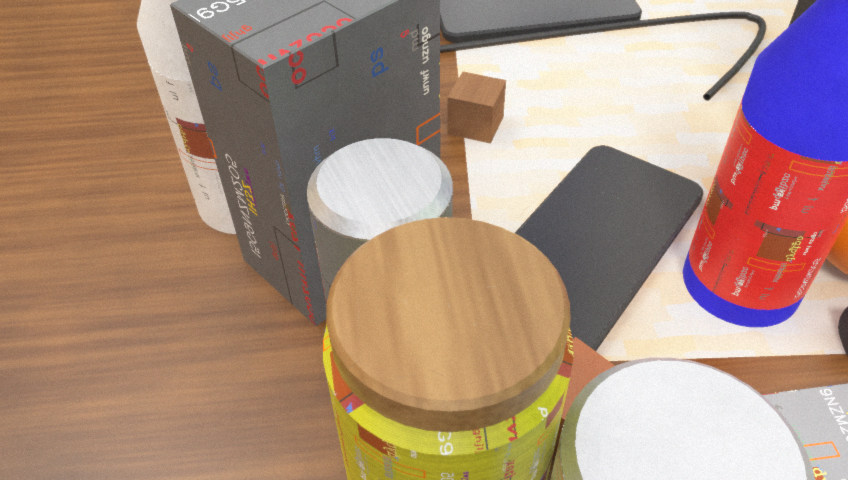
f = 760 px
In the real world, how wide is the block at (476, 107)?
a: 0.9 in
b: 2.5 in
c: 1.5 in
c
